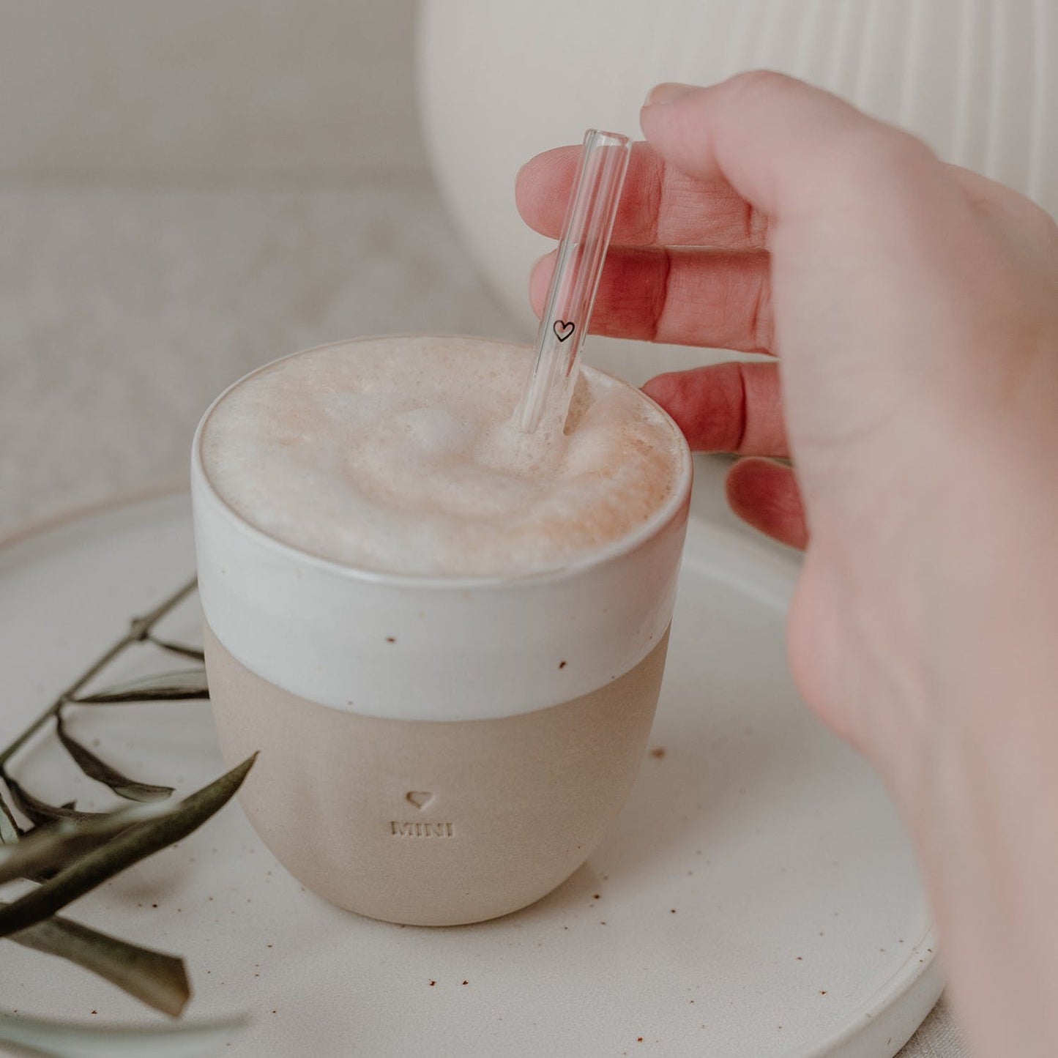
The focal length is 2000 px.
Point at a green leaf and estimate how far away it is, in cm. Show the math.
Position in the image: (114, 962)
Opposite edges: (0, 907), (190, 993)
Size in pixels = sqrt((190 - 0)**2 + (993 - 907)**2) = 209 px
True size ~ 3.3 cm
Depth = focal length * true size / size in pixels = 2000 * 3.3 / 209 = 31.6 cm
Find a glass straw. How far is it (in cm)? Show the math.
Position in the image: (575, 280)
Opposite edges: (534, 432), (611, 133)
Size in pixels = sqrt((611 - 534)**2 + (432 - 133)**2) = 309 px
True size ~ 5.4 cm
Depth = focal length * true size / size in pixels = 2000 * 5.4 / 309 = 35.0 cm
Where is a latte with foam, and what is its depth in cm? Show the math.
Position in the image: (433, 616)
Opposite edges: (420, 341), (449, 925)
Size in pixels = sqrt((449 - 420)**2 + (925 - 341)**2) = 585 px
True size ~ 9.4 cm
Depth = focal length * true size / size in pixels = 2000 * 9.4 / 585 = 32.1 cm
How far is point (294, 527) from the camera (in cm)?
30.8
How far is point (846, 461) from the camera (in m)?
0.301
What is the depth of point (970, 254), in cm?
29.6
